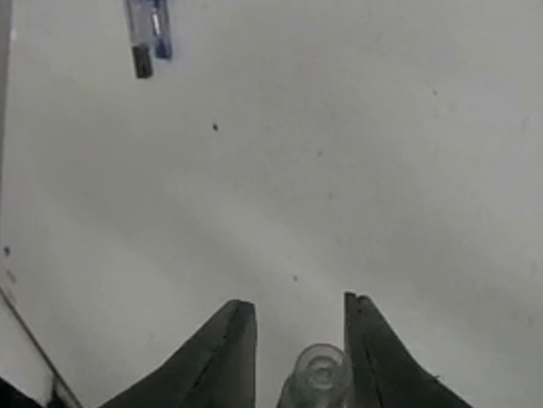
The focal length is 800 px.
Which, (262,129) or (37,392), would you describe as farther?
(37,392)

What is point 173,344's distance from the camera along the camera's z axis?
0.487 m

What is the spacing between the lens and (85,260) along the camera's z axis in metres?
0.598

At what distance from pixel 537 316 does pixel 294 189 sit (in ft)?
0.477

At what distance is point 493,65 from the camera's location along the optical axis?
275 millimetres

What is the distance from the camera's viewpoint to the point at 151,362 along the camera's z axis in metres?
0.515

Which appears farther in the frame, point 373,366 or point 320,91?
point 320,91

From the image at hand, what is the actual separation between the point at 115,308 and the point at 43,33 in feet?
0.787

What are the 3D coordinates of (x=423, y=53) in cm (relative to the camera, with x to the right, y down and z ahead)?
(5.9, -5.8, 30.3)

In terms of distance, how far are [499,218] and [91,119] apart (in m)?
0.370

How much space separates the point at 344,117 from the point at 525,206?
0.334ft

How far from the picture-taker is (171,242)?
0.482 m

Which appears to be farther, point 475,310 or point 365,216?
point 365,216

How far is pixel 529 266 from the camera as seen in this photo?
0.266 metres

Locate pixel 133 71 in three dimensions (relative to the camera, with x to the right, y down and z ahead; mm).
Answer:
(-87, -84, 513)

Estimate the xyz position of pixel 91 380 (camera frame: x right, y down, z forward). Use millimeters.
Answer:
(-134, 132, 603)

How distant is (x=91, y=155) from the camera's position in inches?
22.83

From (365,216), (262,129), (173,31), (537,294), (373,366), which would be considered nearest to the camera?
(373,366)

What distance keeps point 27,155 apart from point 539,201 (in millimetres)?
527

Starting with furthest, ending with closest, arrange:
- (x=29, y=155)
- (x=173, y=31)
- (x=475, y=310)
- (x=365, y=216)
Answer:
(x=29, y=155), (x=173, y=31), (x=365, y=216), (x=475, y=310)

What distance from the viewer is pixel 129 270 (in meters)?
0.534

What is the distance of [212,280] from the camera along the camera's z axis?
0.445 meters

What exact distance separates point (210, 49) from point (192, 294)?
140 mm
